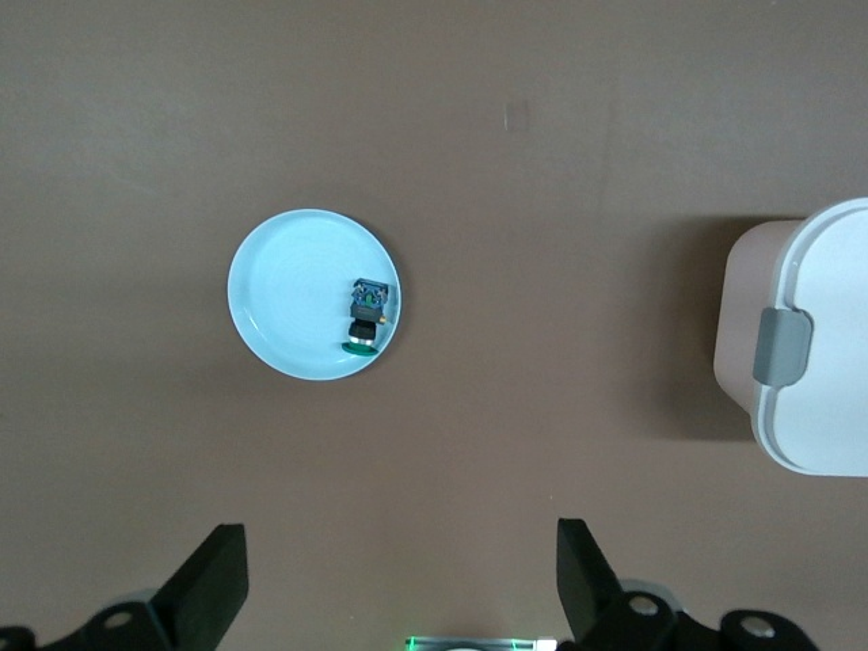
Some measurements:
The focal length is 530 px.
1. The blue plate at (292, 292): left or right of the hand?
left
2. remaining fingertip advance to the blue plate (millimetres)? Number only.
417
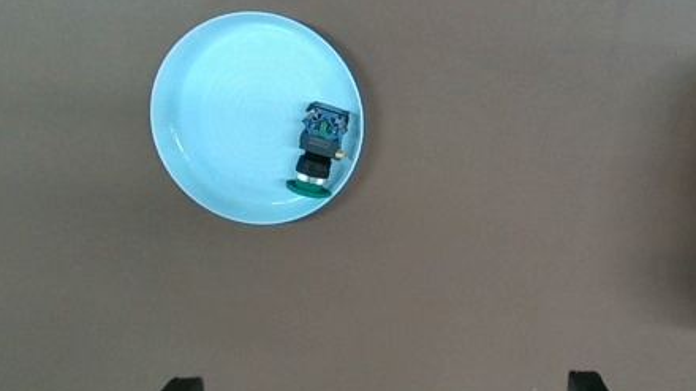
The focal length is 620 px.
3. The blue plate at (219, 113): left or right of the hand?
left
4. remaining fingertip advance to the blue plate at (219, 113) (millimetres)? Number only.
385
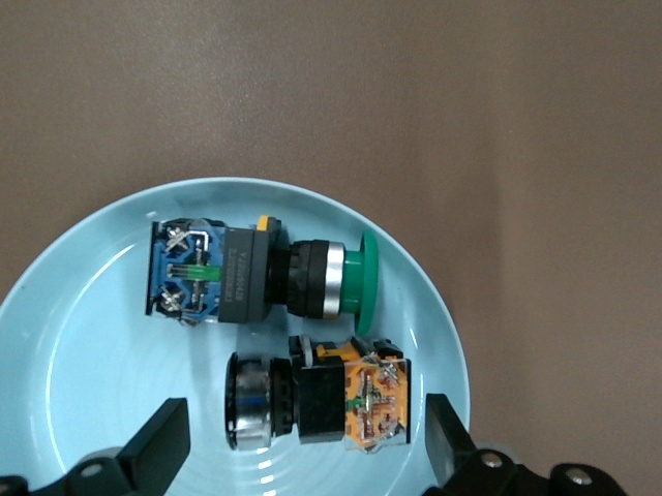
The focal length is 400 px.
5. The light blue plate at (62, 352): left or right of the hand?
left
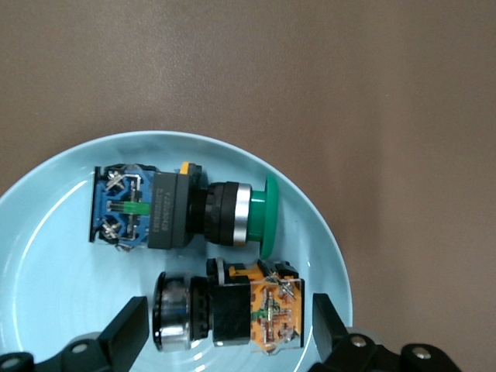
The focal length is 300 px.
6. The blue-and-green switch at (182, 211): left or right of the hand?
left
